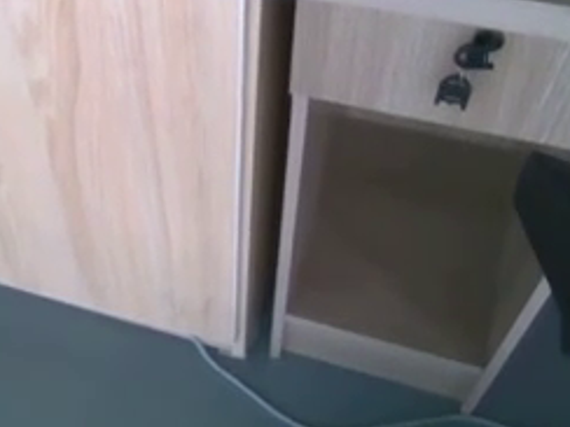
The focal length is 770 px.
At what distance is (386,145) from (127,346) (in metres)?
0.432

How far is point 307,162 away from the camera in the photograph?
0.721 meters

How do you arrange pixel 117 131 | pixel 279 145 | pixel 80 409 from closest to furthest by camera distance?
pixel 117 131 < pixel 279 145 < pixel 80 409

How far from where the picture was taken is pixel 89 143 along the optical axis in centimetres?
68.1

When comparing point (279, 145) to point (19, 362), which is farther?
point (19, 362)

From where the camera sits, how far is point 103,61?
1.963 feet

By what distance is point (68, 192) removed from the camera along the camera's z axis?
742 millimetres

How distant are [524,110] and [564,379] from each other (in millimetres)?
542

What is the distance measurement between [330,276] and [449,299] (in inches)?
5.33

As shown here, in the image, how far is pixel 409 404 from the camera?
3.195 feet

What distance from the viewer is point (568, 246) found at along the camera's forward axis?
0.415ft

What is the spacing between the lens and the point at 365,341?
915mm

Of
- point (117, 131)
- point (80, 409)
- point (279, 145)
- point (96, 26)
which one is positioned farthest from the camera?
point (80, 409)

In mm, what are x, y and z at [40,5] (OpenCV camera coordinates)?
(-185, -158, 565)

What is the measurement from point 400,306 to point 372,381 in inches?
4.62

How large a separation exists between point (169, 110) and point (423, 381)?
1.627 feet

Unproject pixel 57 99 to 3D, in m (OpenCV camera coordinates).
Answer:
(-0.195, -0.098, 0.641)

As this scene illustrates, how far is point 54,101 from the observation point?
0.644 metres

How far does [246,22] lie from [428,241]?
19.98 inches

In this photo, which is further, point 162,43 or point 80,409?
point 80,409

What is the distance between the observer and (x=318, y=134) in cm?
72.0

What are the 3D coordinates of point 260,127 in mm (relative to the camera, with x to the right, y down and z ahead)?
(-24, -72, 660)

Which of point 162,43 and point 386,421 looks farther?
point 386,421
